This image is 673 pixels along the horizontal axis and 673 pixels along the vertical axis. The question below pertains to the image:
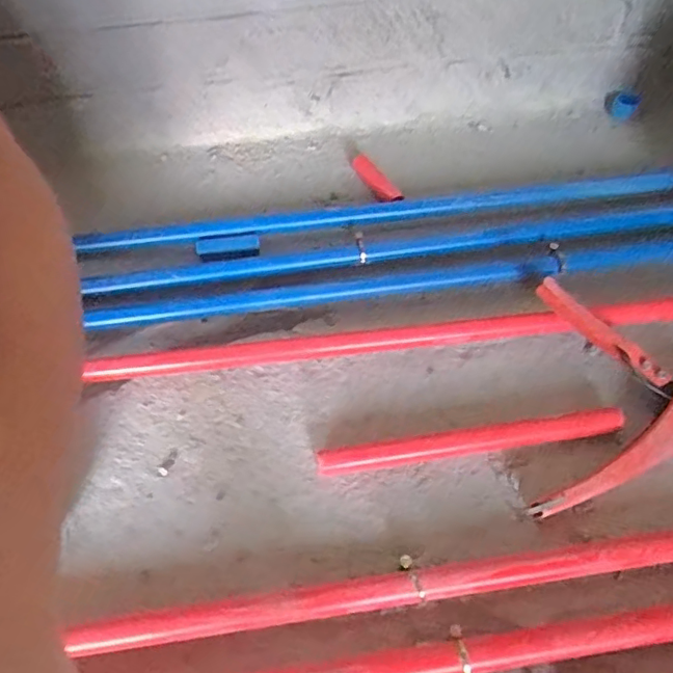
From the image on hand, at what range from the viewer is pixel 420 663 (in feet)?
1.203

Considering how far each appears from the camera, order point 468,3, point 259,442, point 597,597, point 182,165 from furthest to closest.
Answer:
point 182,165 > point 468,3 > point 259,442 > point 597,597

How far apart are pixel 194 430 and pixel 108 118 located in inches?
14.80

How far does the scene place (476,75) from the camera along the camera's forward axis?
66.6 centimetres

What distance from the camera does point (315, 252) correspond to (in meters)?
0.570

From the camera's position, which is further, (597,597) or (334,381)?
(334,381)

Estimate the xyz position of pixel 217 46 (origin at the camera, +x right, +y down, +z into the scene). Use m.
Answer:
(-0.124, -0.303, 0.607)

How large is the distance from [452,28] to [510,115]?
0.444 ft

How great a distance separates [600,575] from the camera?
0.406 meters

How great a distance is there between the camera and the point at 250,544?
420mm

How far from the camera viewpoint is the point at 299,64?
63.3cm

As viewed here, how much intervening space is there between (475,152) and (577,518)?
0.463m

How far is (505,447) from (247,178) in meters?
0.421

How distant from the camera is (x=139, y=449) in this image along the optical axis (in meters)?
0.471

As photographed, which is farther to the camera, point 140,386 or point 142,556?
point 140,386

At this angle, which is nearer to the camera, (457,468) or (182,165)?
(457,468)

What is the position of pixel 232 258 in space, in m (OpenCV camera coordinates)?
(-0.102, -0.077, 0.569)

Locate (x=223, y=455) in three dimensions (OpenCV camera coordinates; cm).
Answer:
(-9.0, 9.5, 46.6)

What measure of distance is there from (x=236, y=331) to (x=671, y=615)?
0.408 metres

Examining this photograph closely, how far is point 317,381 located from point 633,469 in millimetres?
256

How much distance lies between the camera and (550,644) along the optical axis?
1.208ft

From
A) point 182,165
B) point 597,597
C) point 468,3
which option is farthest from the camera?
point 182,165

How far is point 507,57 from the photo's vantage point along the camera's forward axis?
25.27 inches
